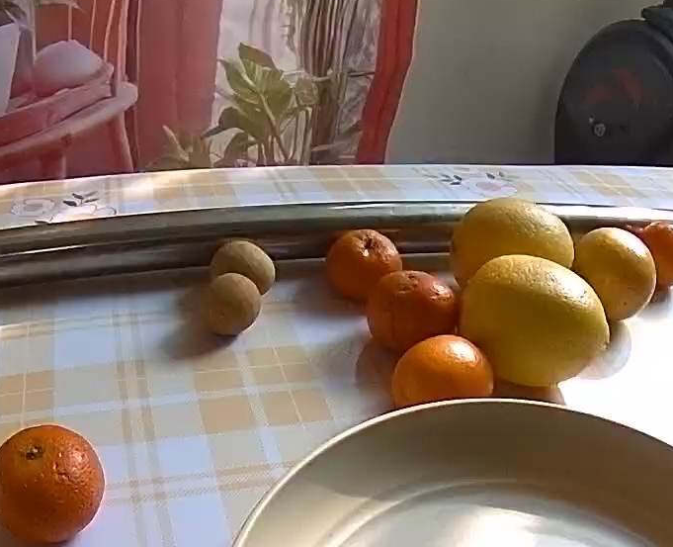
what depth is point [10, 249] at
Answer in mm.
319 millimetres
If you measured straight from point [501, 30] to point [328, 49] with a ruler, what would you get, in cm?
66.6 centimetres
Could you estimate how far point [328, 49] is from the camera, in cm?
95.0 centimetres
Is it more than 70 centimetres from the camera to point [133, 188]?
no
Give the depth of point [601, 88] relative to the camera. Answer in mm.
1358 millimetres
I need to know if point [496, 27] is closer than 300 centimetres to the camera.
yes
